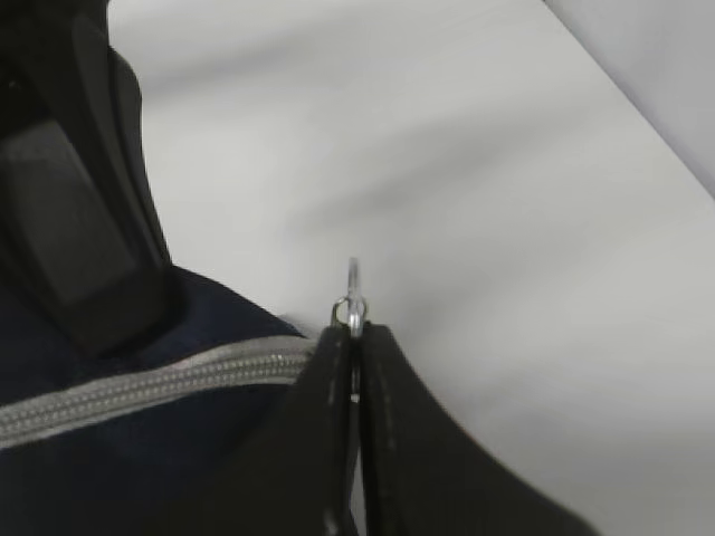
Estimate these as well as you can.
Seen from the camera, of point (293,403) and point (486,46) the further one is point (486,46).
In camera coordinates, point (349,152) has a depth of 35.7 cm.
The image puts point (499,351) at a depth of 27.3 cm.
The z-distance from the camera to point (558,47) is 37.0 cm.
Between point (684,347) and point (202,93), the more distant from the lens is point (202,93).
